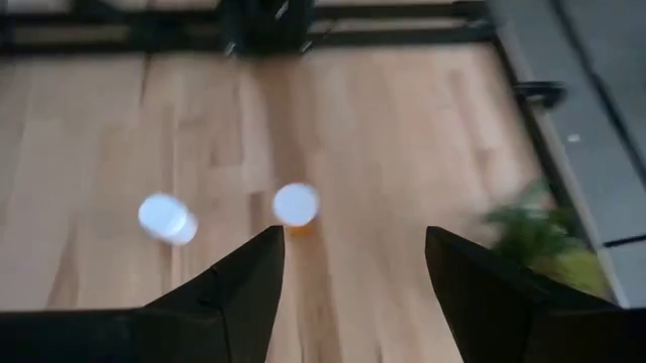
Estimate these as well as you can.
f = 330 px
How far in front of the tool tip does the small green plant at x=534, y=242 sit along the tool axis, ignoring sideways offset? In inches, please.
around 7.2 inches

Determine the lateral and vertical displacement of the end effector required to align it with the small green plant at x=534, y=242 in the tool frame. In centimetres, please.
19.0 centimetres right; 11.2 centimetres down

